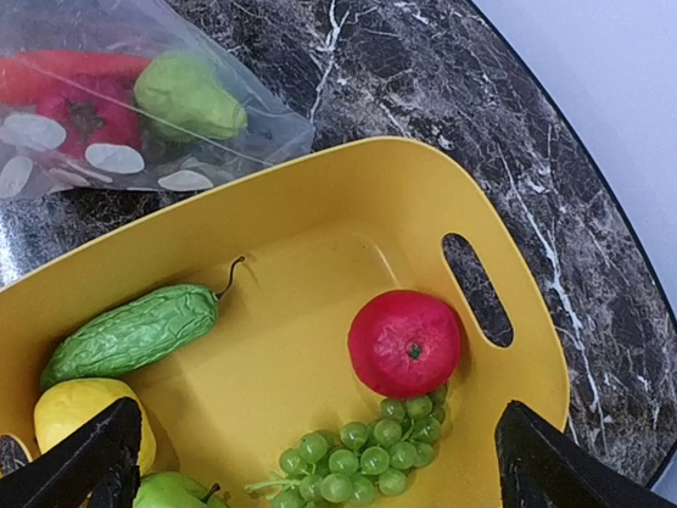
lateral correction for the lemon at pixel column 77, row 411: Left
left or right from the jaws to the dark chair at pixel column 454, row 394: No dark chair in view
the bumpy green cucumber depth along approach from the fingertips: 115 millimeters
